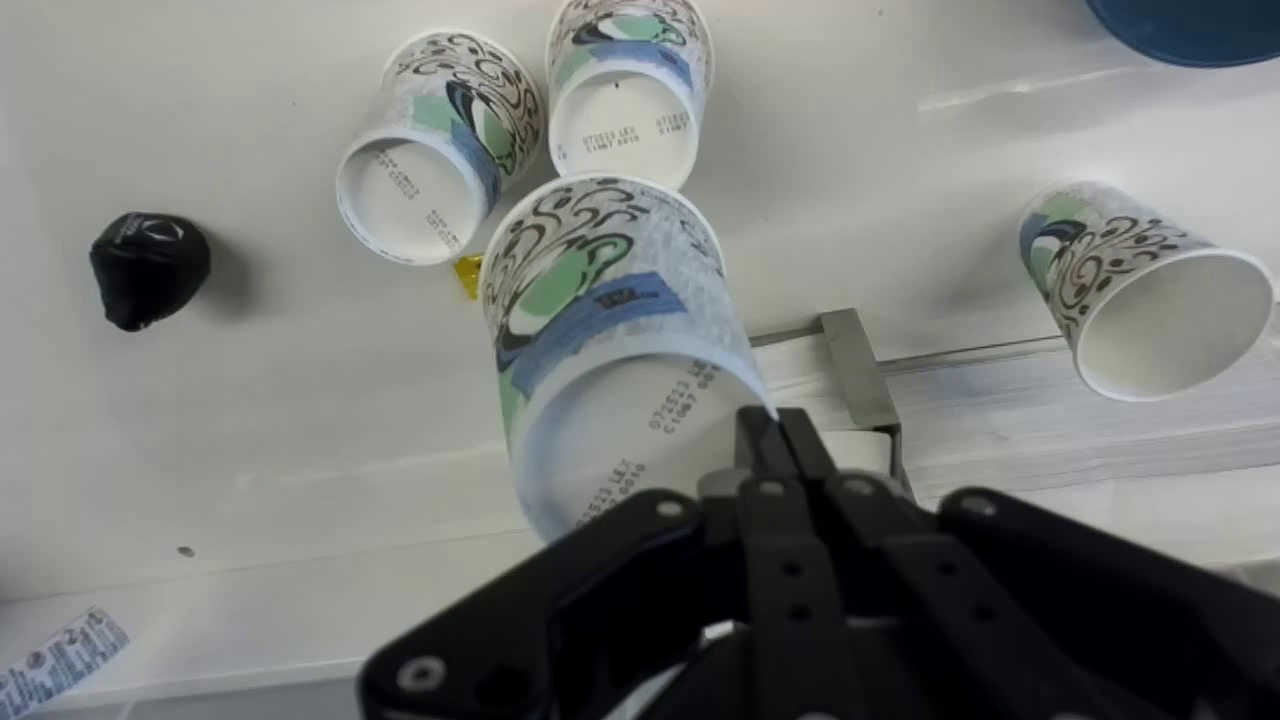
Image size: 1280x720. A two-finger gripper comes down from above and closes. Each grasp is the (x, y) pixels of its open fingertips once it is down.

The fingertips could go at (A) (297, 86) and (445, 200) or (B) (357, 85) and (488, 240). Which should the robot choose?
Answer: B

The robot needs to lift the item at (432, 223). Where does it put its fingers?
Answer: [[343, 108], [513, 210]]

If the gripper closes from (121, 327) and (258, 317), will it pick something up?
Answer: No

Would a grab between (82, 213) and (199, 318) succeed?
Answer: Yes

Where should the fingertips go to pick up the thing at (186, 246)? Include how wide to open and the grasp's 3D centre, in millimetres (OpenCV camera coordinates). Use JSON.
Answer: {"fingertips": [[90, 215], [211, 305]], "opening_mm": 76, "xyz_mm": [-288, -60, 430]}

